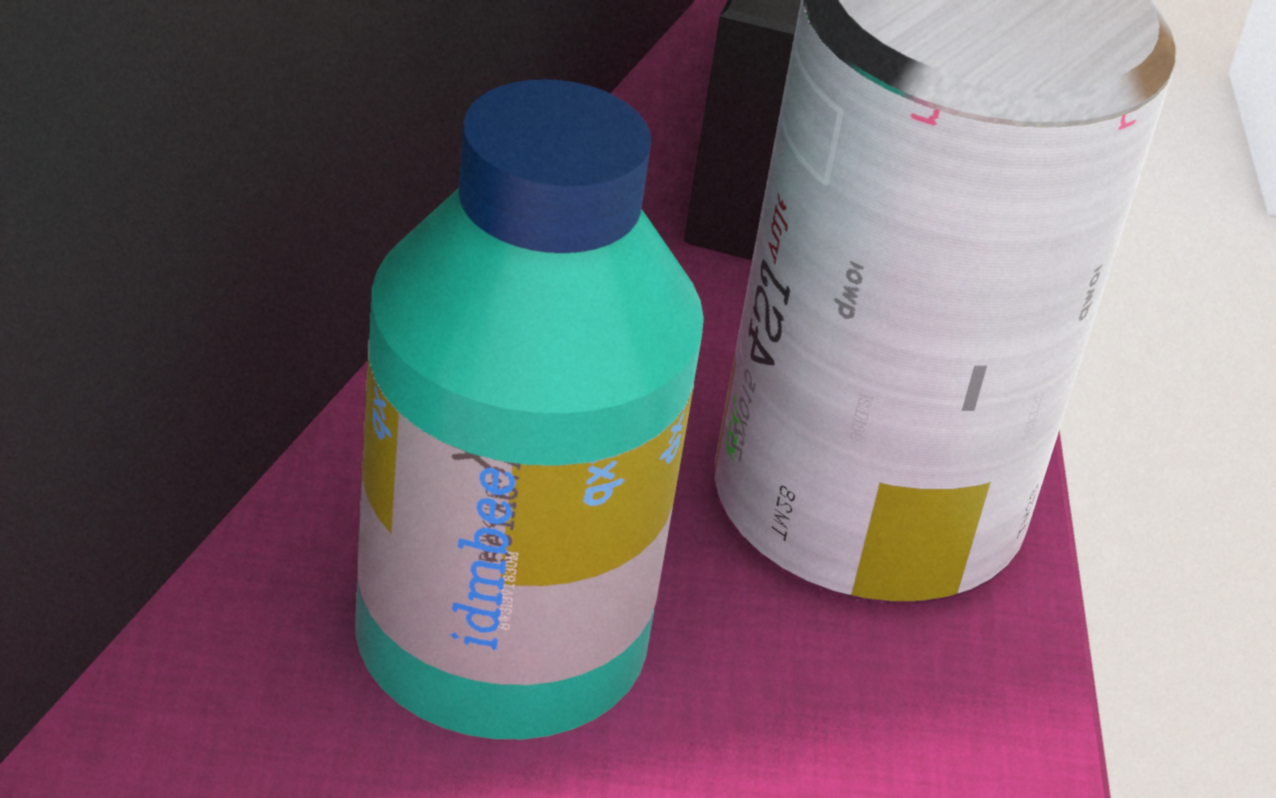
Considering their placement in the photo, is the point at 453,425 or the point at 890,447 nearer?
the point at 453,425

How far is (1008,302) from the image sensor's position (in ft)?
1.29

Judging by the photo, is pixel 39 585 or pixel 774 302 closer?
pixel 39 585

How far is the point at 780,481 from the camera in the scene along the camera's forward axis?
432 mm

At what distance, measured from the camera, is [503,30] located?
490mm

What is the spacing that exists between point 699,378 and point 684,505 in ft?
0.14

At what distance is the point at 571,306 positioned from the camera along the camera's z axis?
35.5 centimetres

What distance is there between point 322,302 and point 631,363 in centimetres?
11.0

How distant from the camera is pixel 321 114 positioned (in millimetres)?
418

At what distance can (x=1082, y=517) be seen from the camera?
1772mm

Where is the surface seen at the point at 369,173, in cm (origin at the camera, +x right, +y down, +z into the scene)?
(-5.4, -4.5, 44.8)

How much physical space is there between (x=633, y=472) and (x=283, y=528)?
0.10 m

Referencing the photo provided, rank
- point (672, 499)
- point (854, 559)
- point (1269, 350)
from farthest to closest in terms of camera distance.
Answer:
1. point (1269, 350)
2. point (854, 559)
3. point (672, 499)

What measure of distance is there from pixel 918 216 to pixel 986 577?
95 mm

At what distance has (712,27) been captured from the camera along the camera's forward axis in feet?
1.99

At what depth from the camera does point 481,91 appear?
0.49m

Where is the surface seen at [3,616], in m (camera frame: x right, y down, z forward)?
(-0.106, 0.036, 0.372)
